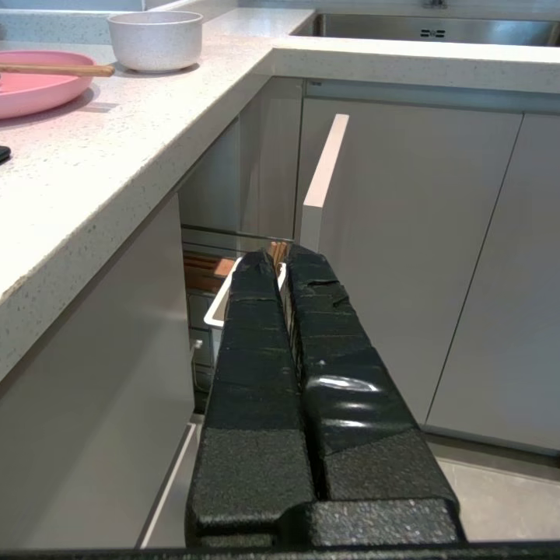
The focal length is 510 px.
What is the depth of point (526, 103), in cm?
68.3
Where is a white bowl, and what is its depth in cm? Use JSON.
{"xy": [155, 36], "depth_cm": 55.8}
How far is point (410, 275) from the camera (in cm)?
87.8
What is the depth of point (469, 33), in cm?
103.8
